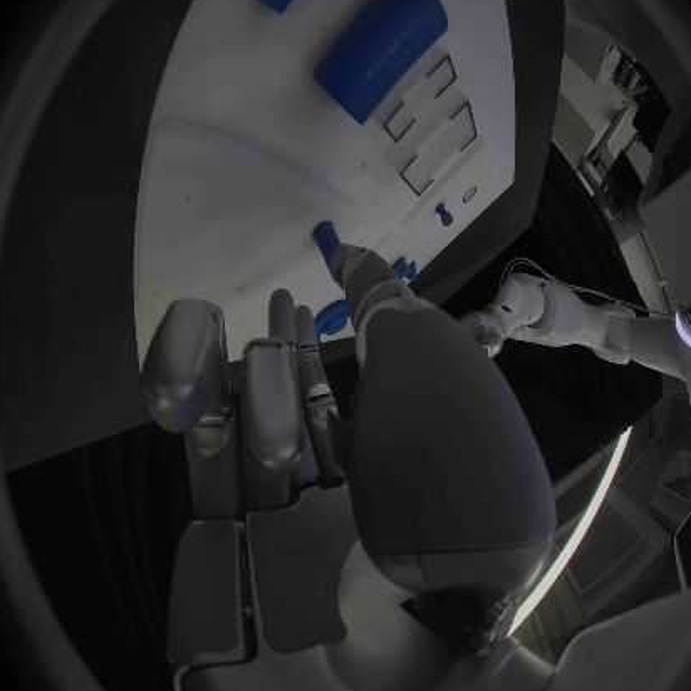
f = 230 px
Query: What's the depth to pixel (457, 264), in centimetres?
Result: About 43.4 centimetres.
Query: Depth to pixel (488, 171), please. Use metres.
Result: About 0.210 metres.
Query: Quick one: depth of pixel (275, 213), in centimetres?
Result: About 13.0 centimetres.
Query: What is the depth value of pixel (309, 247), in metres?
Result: About 0.173 metres.
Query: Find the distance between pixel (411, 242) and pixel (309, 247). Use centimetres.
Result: About 15.1 centimetres.
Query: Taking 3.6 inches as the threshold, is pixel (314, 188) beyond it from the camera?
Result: Yes.
